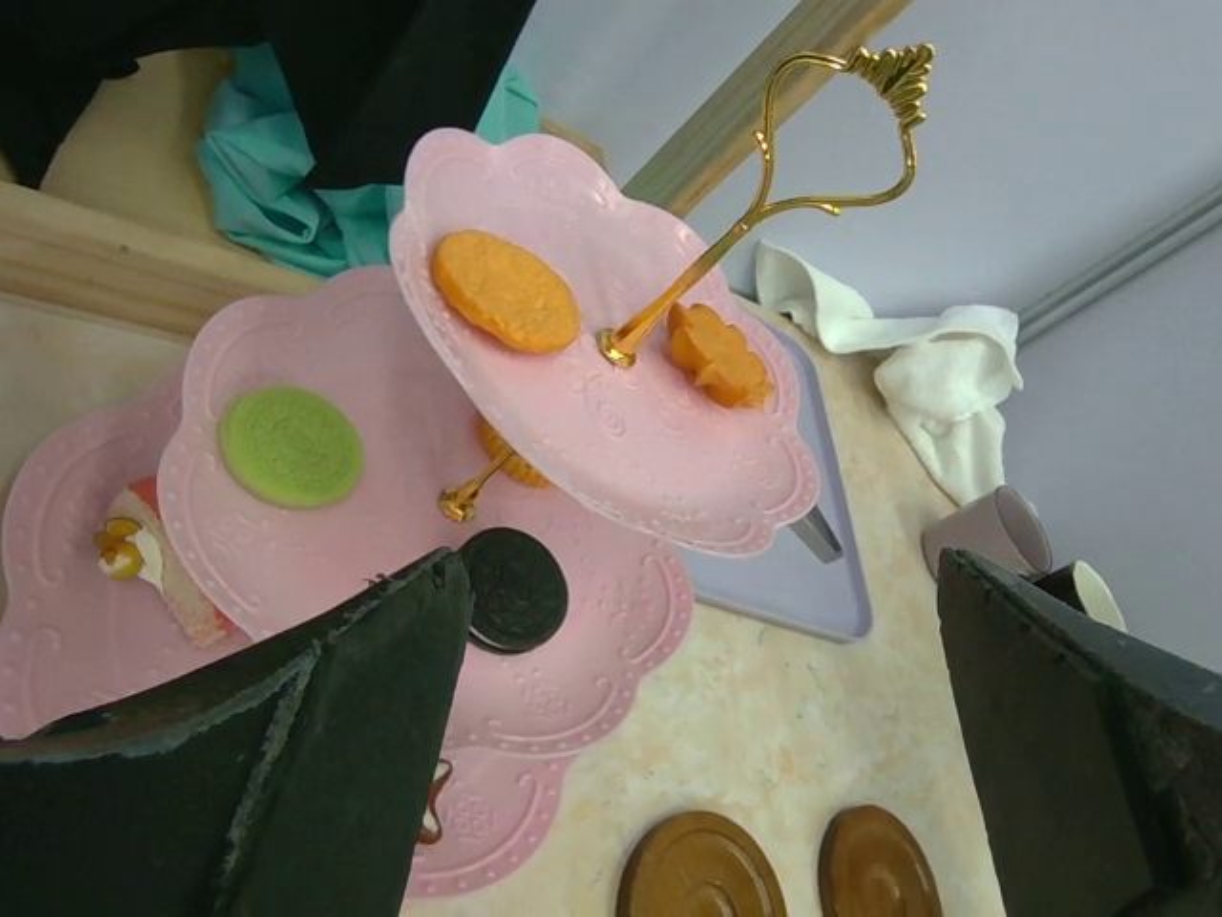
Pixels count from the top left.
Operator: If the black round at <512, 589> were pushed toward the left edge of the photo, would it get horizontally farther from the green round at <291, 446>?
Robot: no
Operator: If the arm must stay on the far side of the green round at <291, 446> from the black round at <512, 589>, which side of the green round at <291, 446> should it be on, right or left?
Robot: left
